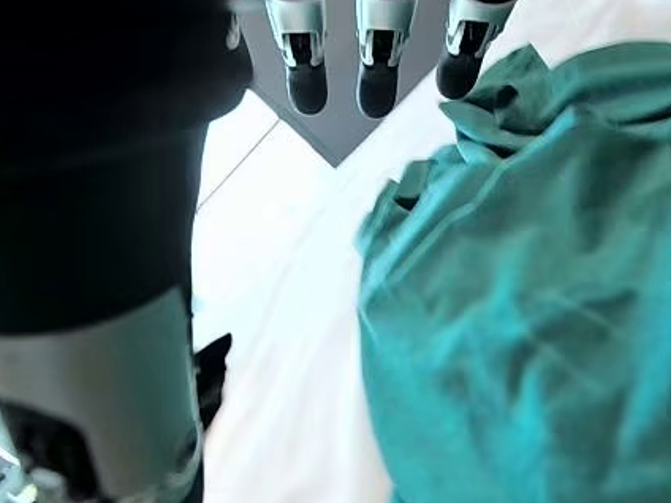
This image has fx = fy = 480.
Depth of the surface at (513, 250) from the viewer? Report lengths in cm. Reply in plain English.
Approximately 15.9 cm.
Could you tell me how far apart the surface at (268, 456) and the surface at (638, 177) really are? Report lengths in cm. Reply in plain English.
Estimated: 27.5 cm.
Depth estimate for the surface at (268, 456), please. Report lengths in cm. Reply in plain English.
32.4 cm or so.
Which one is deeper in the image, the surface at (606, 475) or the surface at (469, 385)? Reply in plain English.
My answer is the surface at (469, 385).
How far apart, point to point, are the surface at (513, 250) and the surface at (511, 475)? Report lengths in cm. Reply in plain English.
Best guess: 6.9 cm.
